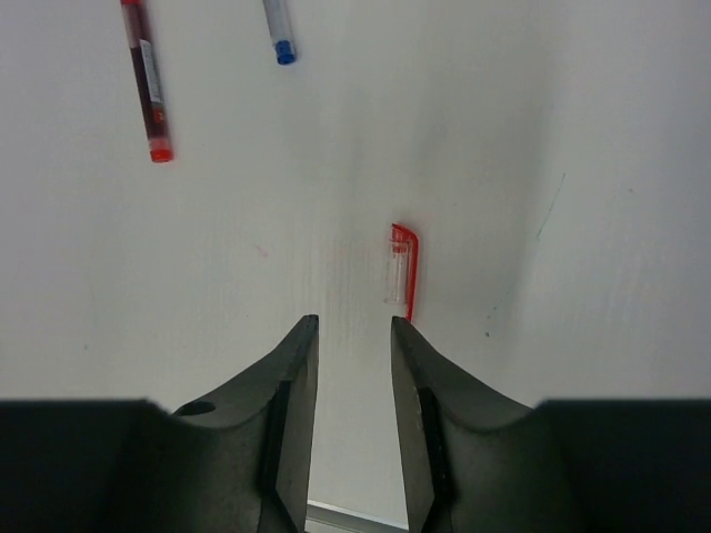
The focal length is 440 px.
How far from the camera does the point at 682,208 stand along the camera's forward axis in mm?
169

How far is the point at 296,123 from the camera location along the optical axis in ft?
0.667

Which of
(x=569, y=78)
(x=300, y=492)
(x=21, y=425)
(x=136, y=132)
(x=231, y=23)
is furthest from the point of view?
(x=136, y=132)

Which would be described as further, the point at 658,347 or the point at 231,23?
the point at 231,23

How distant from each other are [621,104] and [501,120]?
4.5cm

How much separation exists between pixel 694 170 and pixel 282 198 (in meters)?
0.172

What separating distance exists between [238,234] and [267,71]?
79mm

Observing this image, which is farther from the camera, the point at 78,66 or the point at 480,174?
the point at 78,66

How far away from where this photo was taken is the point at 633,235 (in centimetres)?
17.4

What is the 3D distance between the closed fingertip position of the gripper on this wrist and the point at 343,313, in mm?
61

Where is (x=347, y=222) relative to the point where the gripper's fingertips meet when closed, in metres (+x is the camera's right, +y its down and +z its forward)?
(-0.004, -0.042, 0.054)

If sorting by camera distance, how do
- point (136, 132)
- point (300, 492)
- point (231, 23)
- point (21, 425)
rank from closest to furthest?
point (21, 425) → point (300, 492) → point (231, 23) → point (136, 132)

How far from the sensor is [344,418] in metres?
0.217

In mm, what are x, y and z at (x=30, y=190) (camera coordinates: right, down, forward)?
(-190, -47, 248)

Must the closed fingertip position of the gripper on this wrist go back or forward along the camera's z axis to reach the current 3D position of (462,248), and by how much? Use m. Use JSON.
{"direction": "forward", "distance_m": 0.043}

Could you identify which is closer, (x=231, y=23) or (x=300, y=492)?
(x=300, y=492)

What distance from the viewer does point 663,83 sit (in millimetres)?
165

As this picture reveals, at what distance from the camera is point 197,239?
225mm

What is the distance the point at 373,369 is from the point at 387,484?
0.197 ft

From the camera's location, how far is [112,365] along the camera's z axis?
0.820 ft

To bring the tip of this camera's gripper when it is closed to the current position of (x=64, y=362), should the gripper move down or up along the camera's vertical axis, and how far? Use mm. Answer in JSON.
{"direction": "down", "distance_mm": 36}

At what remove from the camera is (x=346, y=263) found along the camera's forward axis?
0.677 ft

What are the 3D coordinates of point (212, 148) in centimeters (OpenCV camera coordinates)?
(-7.3, -6.1, 21.6)

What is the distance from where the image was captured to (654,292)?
0.574 ft

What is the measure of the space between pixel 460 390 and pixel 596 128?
0.461 ft

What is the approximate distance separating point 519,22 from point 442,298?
0.118m

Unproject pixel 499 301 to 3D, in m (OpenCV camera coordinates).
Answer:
(0.061, 0.013, 0.191)
